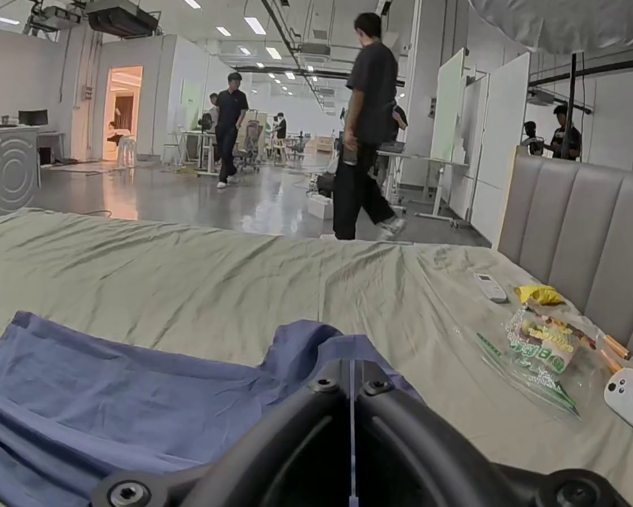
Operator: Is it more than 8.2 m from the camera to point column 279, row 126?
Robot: No.
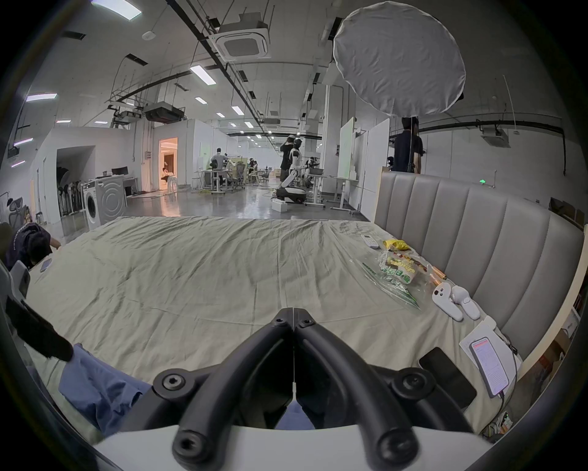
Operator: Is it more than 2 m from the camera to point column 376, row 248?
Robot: No.
